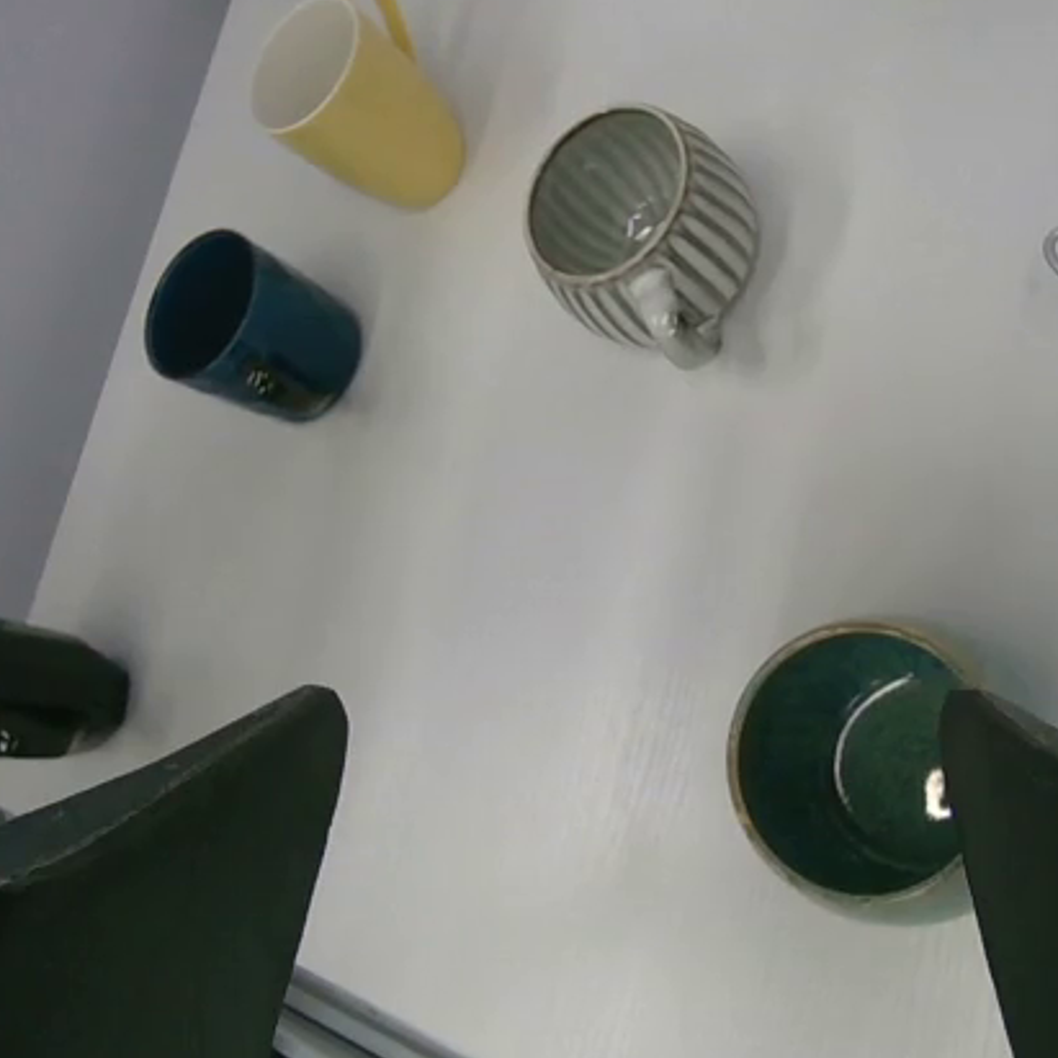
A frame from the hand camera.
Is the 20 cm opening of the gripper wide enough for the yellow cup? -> Yes.
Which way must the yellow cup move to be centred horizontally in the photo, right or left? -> Right.
